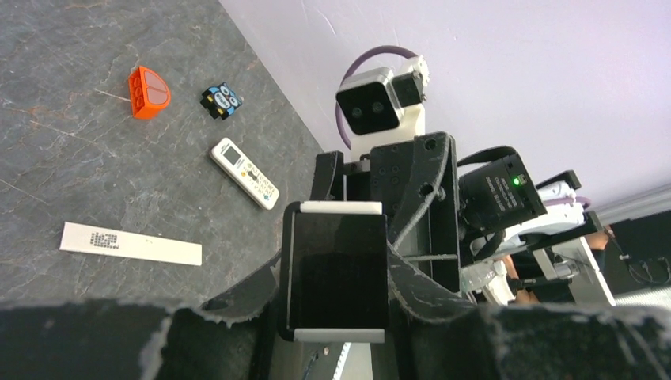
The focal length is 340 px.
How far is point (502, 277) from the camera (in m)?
1.461
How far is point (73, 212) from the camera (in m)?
0.348
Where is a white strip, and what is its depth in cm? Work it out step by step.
Location: (87, 239)
Endpoints: (62, 235), (201, 258)
Size in pixels = √((201 - 62)² + (258 - 235)²) = 141 px
True size ≈ 14.9 cm
Distance from the camera = focal length × true size / size in pixels = 340 × 14.9 / 141 = 35.9 cm
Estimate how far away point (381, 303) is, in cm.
8.1
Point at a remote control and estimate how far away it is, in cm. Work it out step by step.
Location: (227, 154)
Endpoints: (216, 144), (274, 203)
Size in pixels = √((274 - 216)² + (203 - 144)²) = 83 px
True size ≈ 12.9 cm
Distance from the camera = focal length × true size / size in pixels = 340 × 12.9 / 83 = 52.8 cm
